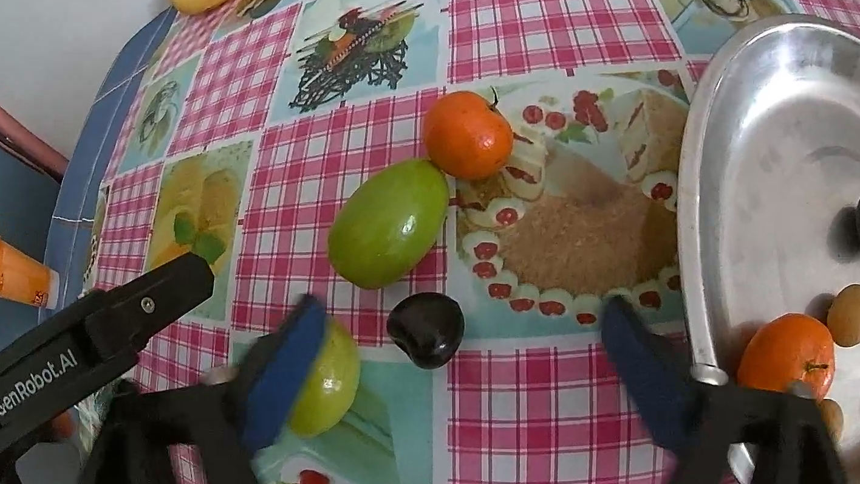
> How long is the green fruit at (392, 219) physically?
53mm.
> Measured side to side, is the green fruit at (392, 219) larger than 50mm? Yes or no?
No.
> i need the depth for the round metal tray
118mm.
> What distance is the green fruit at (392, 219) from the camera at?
128mm.
